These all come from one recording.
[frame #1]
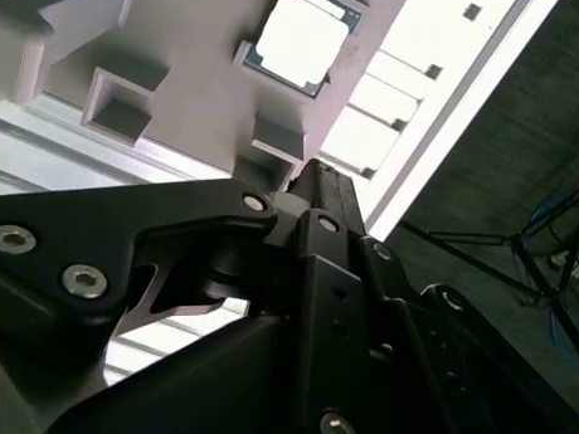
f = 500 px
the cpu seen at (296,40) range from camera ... 282 millimeters
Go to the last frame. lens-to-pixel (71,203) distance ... 89 millimeters
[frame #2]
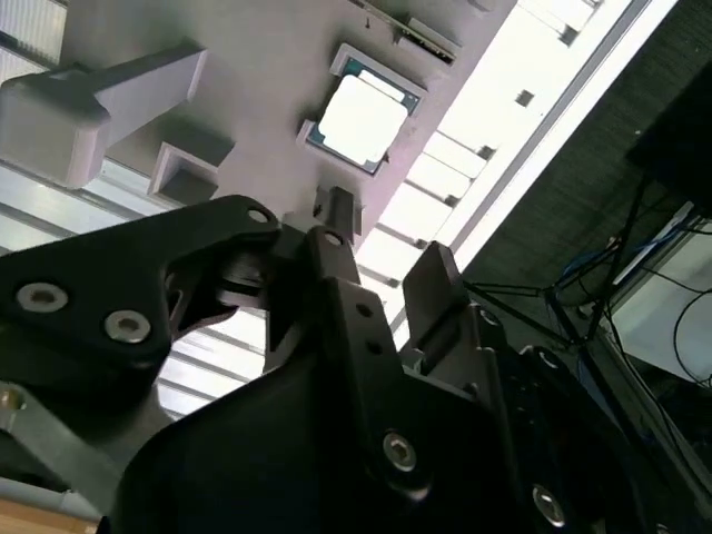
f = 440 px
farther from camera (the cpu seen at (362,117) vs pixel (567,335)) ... pixel (567,335)
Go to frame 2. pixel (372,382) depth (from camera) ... 76 millimeters
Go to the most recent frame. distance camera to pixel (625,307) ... 1223 millimeters
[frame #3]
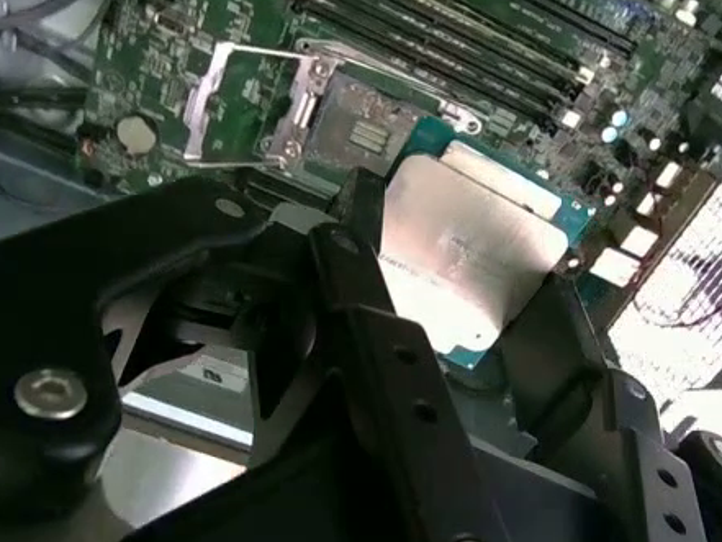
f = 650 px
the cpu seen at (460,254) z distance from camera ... 152 millimeters
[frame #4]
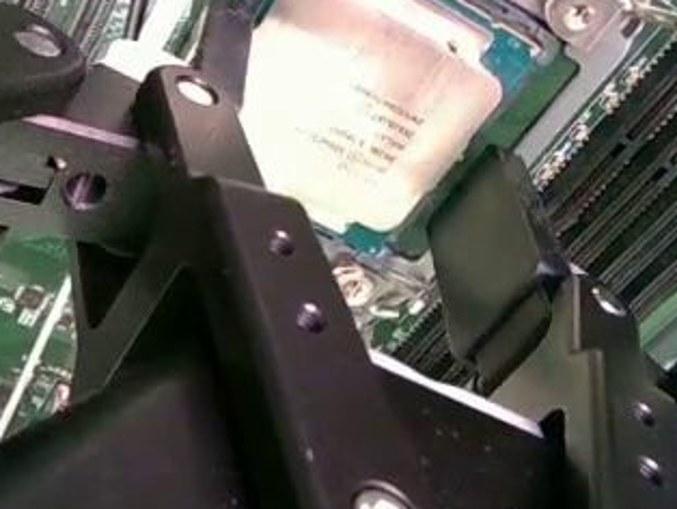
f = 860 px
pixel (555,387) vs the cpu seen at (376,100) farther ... the cpu seen at (376,100)
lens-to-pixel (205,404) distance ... 76 millimeters
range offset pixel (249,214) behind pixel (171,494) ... 22 millimeters
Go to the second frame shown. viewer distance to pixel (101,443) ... 62 millimeters
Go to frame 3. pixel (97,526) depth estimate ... 66 millimeters
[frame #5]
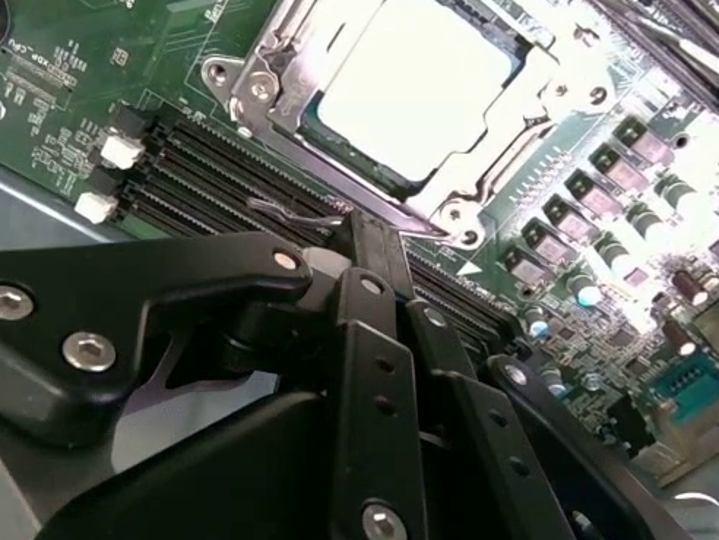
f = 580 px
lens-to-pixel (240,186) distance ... 183 millimeters
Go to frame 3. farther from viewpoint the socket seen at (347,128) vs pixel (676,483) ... the socket seen at (347,128)
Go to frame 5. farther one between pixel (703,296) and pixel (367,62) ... pixel (703,296)
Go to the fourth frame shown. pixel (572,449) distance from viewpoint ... 94 millimeters
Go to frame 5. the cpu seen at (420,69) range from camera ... 160 millimeters
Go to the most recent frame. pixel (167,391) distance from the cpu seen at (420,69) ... 109 millimeters
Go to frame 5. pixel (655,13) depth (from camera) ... 161 millimeters
